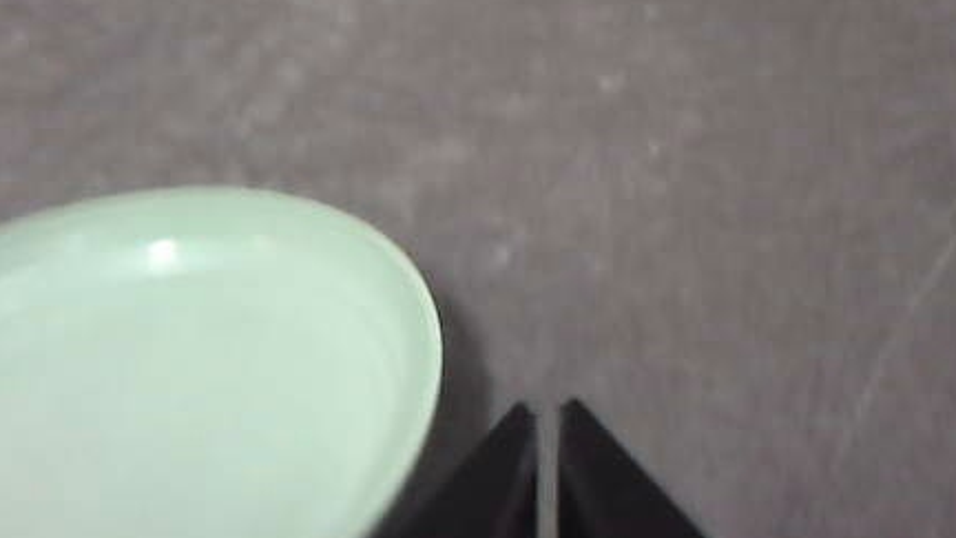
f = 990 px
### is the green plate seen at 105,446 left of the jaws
Yep

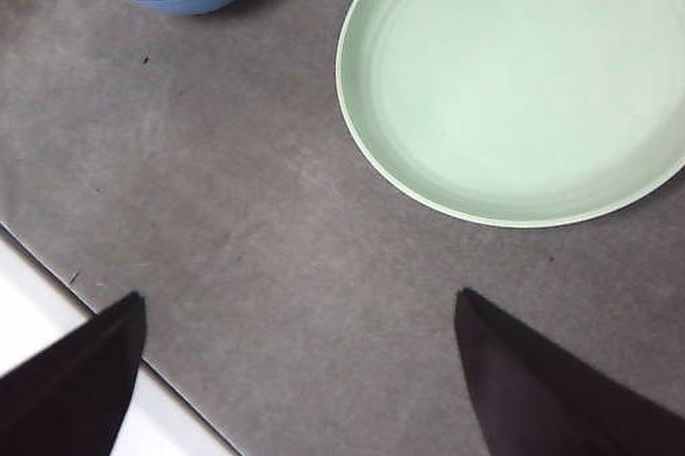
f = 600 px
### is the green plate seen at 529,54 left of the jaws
Nope

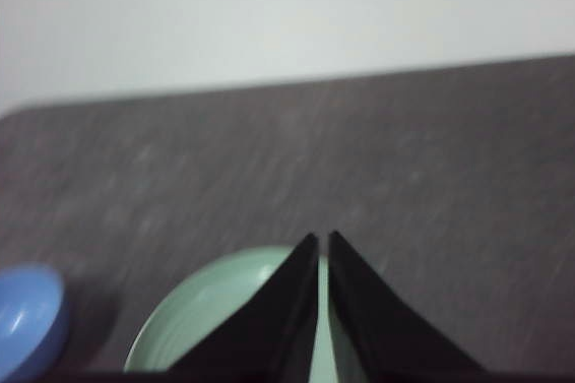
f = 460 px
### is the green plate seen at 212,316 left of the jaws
Yep

